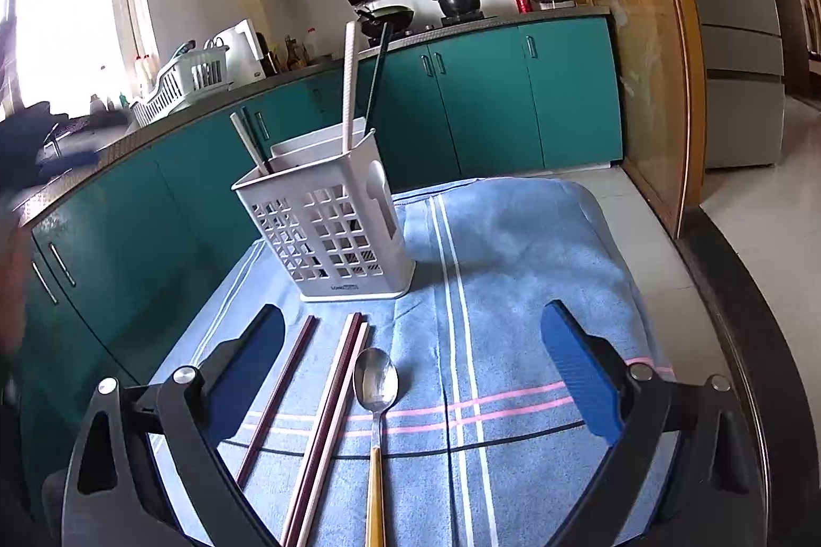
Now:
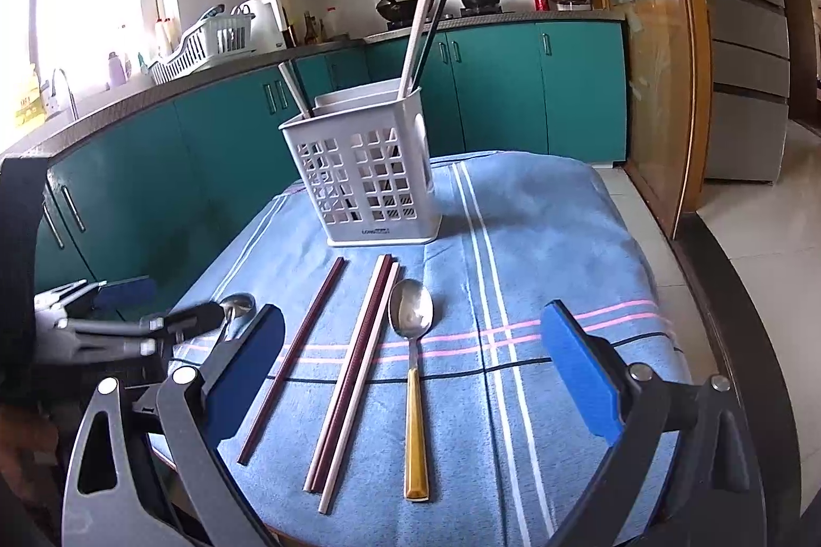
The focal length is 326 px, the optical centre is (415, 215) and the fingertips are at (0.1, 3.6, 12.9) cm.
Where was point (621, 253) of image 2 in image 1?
[611, 298]
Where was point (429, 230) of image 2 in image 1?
[399, 283]
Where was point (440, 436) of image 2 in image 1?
[401, 517]
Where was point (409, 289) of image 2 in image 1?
[373, 360]
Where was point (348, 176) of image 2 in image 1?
[307, 234]
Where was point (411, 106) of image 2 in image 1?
[361, 155]
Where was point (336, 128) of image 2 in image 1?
[286, 187]
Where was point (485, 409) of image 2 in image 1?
[447, 492]
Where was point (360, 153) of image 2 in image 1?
[314, 212]
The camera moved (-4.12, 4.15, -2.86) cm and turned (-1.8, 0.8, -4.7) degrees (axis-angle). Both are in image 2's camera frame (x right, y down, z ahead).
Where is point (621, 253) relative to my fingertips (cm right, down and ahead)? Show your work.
In image 1: (611, 298)
Lens distortion: too large to triangulate
Depth by eye ≈ 27.1 cm
Right of the camera ≈ 20.1 cm
Down from the camera ≈ 3.7 cm
Offset = (right, down, depth) − fingertips = (20.1, 3.7, 27.1) − (0.1, 3.6, 12.9) = (20.0, 0.1, 14.2) cm
Is that point where the fingertips would close? no
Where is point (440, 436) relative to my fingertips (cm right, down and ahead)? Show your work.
In image 1: (401, 517)
Lens distortion: too large to triangulate
Depth by eye ≈ 16.8 cm
Right of the camera ≈ 1.6 cm
Down from the camera ≈ 13.7 cm
Offset = (right, down, depth) − fingertips = (1.6, 13.7, 16.8) − (0.1, 3.6, 12.9) = (1.5, 10.1, 3.9) cm
Is that point where the fingertips would close? no
